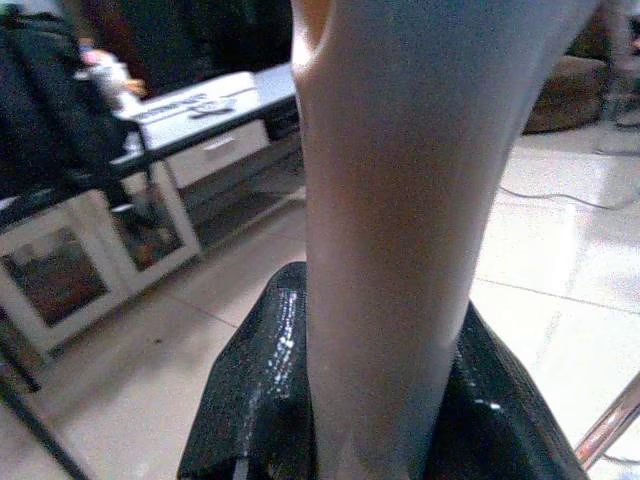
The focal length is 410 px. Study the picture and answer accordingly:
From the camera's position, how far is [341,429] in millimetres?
60

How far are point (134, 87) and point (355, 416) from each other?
0.93 metres

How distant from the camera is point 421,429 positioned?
58 mm

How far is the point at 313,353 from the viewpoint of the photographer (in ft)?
0.20

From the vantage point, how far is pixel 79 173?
683mm

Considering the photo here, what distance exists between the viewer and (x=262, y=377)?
0.188ft

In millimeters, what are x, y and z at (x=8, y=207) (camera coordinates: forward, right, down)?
(686, -533, -56)

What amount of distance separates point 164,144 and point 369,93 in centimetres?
86.1

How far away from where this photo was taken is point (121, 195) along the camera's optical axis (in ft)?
2.37

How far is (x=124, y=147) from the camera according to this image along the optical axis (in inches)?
31.02

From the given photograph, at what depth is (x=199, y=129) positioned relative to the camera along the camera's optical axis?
86.9 centimetres

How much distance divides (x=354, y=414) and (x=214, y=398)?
2.0 centimetres

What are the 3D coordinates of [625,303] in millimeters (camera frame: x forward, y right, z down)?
(970, 723, 151)

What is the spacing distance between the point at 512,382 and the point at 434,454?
0.02 meters

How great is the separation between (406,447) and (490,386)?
1.5 centimetres

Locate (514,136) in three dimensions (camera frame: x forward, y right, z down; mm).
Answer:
(57, 27, -15)

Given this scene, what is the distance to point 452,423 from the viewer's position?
0.185ft
